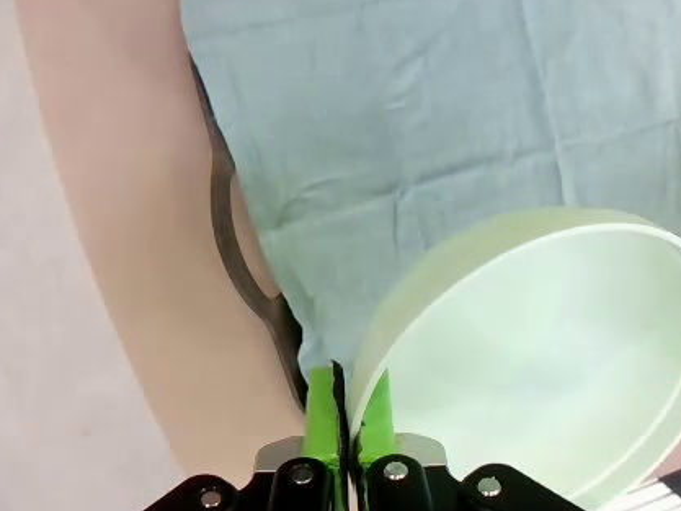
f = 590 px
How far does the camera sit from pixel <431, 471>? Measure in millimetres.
111

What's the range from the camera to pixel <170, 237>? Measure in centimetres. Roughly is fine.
39

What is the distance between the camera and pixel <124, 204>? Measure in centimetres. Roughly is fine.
39

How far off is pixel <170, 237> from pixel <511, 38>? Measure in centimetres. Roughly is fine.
26

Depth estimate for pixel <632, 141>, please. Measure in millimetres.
363

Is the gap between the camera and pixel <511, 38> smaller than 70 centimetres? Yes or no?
Yes.

